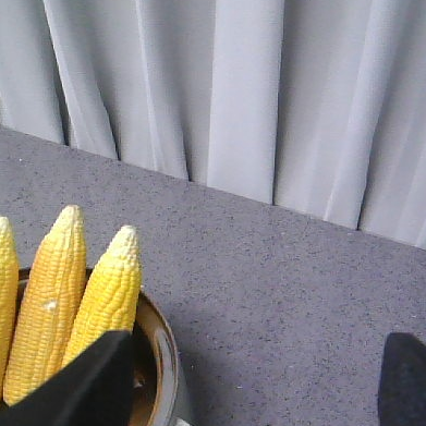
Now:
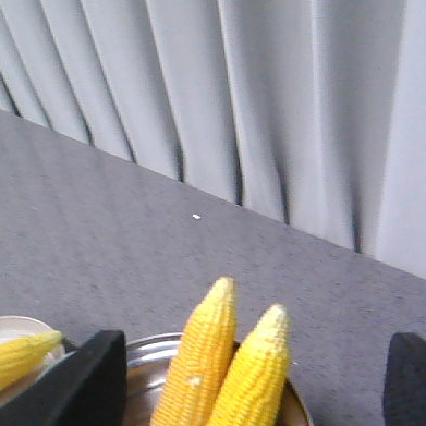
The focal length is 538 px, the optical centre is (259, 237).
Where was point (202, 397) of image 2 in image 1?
[59, 319]
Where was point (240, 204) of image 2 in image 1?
[67, 144]
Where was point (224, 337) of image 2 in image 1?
[76, 261]
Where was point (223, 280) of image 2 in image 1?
[69, 208]
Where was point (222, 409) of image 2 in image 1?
[82, 324]
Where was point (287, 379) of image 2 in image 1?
[140, 291]
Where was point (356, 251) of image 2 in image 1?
[190, 180]
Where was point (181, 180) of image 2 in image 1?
out of view
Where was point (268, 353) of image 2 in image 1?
[122, 268]
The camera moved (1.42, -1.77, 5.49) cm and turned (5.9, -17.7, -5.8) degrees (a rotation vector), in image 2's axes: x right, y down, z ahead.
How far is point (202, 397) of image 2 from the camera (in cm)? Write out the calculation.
Same point in image 1: (59, 319)
Lens distortion: small
Without the rotation = (59, 319) rotated by (-5.9, 17.7, 5.8) degrees = (222, 358)
Disparity in y = 358 - 397 = -39 px
Pixels from centre = 358 - 237 = 121 px
Depth = (focal length * move down - pixels from centre * move ahead) / disparity = (538 * (-1.77) - 121 * 5.49) / (-39) = (-952.26 - 664.29) / (-39) = -1616.55 / (-39) = 41.4 cm
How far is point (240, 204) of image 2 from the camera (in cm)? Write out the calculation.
Same point in image 1: (67, 144)
Lens distortion: small
Without the rotation = (67, 144) rotated by (-5.9, 17.7, 5.8) degrees = (249, 195)
Disparity in x = 249 - 240 = 9 px, too small to triangulate
Depth ≈ 86.5 cm
